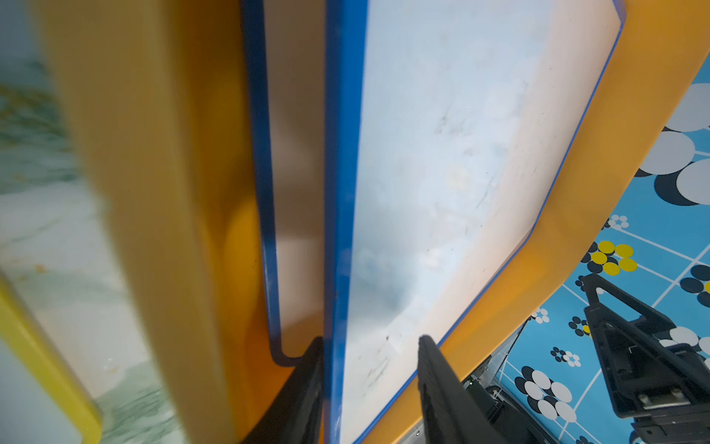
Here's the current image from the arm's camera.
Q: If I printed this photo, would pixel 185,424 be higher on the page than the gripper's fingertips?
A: No.
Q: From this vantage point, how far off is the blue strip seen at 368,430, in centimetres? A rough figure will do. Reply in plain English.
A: It's about 14 cm away.
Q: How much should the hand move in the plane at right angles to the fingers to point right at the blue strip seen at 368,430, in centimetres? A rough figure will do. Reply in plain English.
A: You'd go 0 cm right and 8 cm down.
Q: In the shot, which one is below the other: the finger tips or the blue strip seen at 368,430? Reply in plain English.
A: The blue strip seen at 368,430 appears below the finger tips in the shot.
